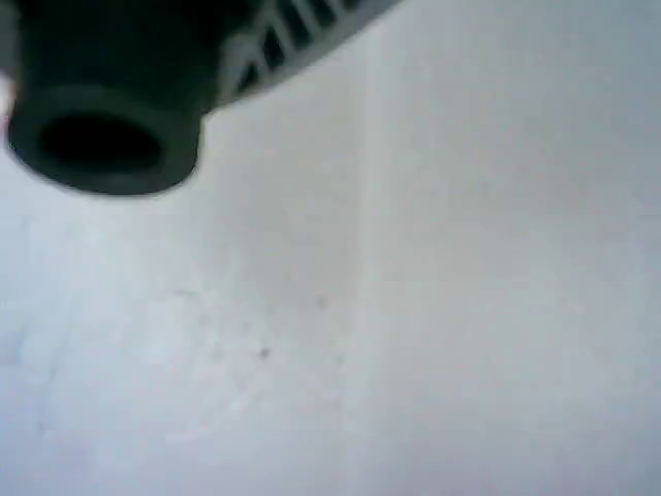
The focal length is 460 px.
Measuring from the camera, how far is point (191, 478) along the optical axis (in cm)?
21.8

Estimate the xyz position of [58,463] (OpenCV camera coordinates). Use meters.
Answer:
(-0.137, 0.104, 0.224)

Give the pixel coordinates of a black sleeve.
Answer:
(103,114)

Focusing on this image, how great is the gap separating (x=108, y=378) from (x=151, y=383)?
0.02 meters

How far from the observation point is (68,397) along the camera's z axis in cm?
23.1

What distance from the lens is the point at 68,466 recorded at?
0.732ft

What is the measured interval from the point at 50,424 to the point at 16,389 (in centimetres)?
2.6

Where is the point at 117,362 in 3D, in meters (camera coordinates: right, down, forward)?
(-0.112, 0.057, 0.233)

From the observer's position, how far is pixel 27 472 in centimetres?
22.4

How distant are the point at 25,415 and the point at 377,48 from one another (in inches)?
10.35

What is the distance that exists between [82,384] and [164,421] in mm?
47

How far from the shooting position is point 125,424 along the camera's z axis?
226mm

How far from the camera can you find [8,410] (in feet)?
0.76

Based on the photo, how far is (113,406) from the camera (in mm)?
228

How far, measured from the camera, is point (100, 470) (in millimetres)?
222
